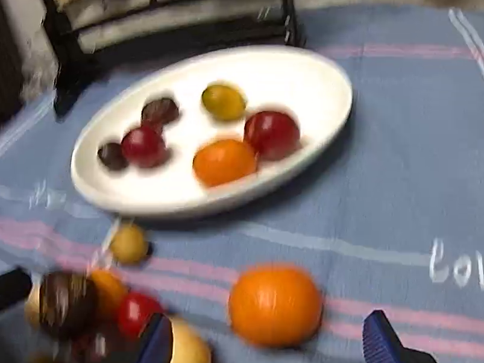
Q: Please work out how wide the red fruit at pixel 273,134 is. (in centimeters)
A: I'd put it at 4.0 centimeters.
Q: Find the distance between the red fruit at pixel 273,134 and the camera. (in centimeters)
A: Estimated at 25.6 centimeters.
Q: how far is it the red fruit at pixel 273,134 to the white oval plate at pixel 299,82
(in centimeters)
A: That's roughly 11.7 centimeters.
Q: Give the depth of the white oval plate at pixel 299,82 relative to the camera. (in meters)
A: Maybe 0.341 meters.
